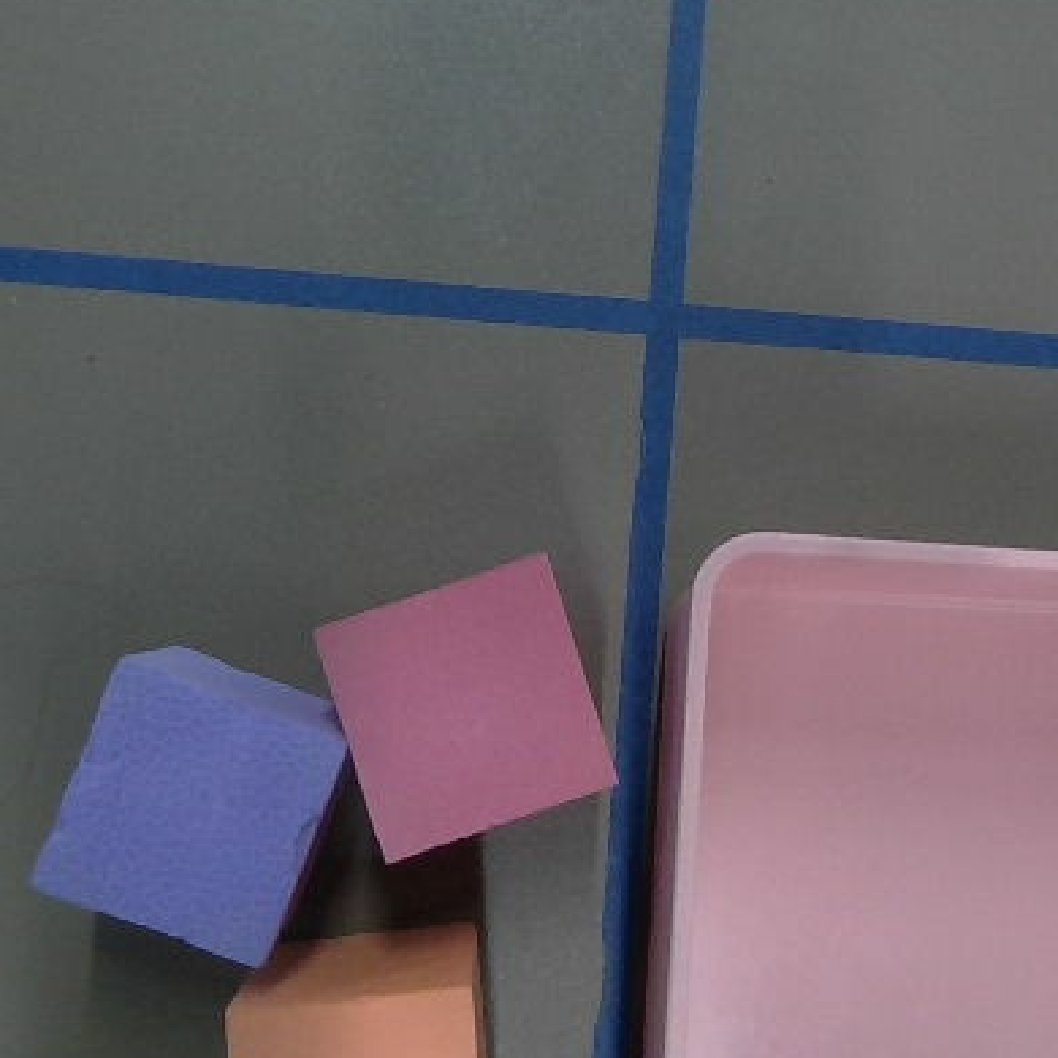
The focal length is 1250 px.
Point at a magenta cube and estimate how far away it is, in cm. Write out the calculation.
Position in the image: (465, 706)
Edges: (427, 592), (504, 824)
Span in the image = √((504 - 427)² + (824 - 592)²) = 244 px
Physical span ≈ 5.7 cm
Distance from the camera = focal length · physical span / span in the image = 1250 · 5.7 / 244 = 29.2 cm
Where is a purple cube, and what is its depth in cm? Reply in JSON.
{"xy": [193, 807], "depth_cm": 29.3}
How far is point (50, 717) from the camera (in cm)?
35.0
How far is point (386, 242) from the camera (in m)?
0.359
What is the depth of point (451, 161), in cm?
36.0
